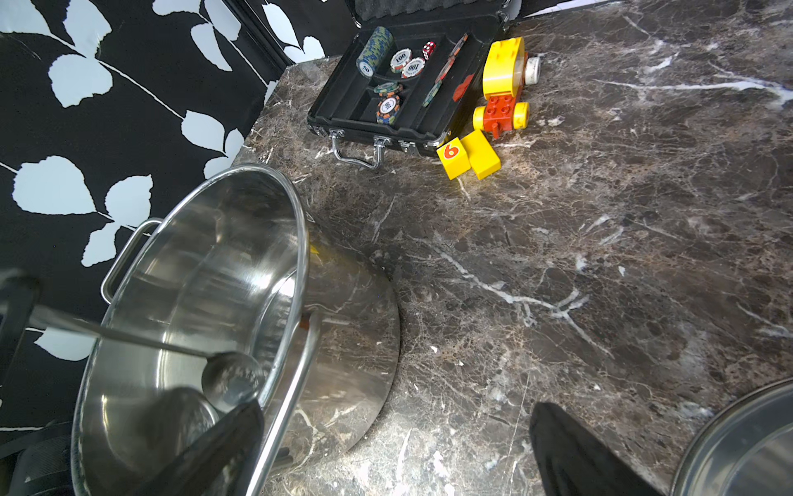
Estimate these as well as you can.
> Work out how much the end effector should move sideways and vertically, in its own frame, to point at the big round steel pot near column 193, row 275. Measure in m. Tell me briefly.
The gripper should go 0.233 metres left and 0.075 metres down.
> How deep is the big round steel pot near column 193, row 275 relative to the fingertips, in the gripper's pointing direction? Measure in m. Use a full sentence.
Along where the gripper points, the separation between its tips and the big round steel pot near column 193, row 275 is 0.213 metres.
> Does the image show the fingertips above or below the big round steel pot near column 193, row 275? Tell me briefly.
In the image, the fingertips are below the big round steel pot near column 193, row 275.
